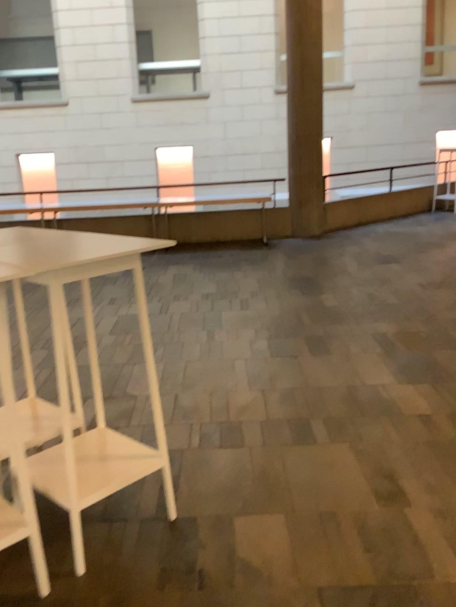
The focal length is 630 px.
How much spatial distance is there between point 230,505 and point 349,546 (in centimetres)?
55

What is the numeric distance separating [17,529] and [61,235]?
3.68ft

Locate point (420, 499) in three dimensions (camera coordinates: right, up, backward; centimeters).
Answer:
(83, -84, -275)

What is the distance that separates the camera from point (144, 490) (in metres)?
2.84

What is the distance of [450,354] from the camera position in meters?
4.52

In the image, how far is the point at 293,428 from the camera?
11.5 feet

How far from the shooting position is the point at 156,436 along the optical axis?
2.54m

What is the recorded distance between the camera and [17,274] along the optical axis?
84.6 inches

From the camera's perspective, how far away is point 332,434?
3402 millimetres

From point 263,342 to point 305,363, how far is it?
21.6 inches

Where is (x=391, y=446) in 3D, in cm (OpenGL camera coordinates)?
(83, -72, -324)

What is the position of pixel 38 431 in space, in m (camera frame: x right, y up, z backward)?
(-0.88, -0.60, -2.92)

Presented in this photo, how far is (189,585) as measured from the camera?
2278 mm

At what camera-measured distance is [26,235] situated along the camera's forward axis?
2.47 meters

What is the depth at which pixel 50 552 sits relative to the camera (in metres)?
2.48
